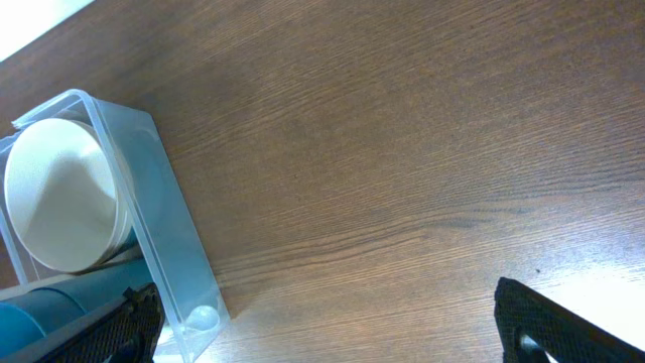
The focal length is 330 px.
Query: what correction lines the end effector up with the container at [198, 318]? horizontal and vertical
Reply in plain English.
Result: 13.4 cm left and 21.3 cm down, then it's aligned.
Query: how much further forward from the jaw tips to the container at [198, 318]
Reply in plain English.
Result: Roughly 18.8 cm.
